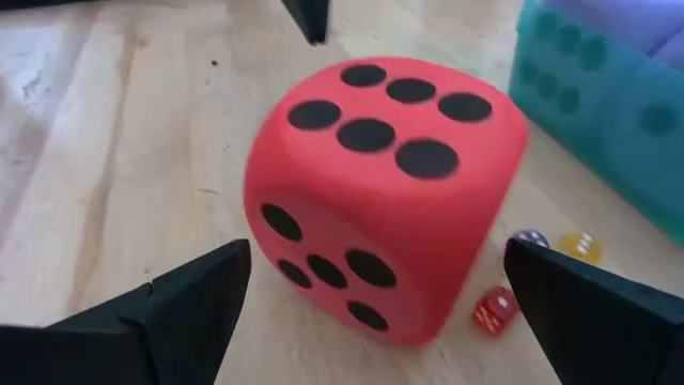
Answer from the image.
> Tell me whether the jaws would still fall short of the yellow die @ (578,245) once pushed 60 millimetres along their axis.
no
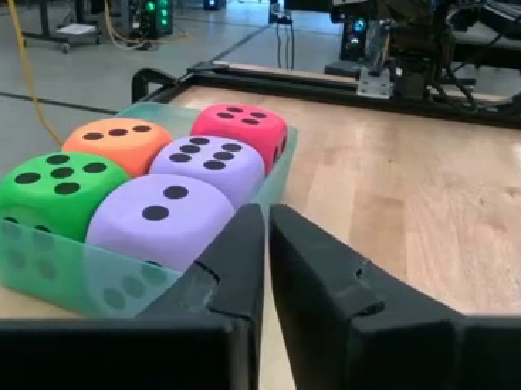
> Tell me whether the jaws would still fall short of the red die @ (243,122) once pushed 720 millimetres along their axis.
no
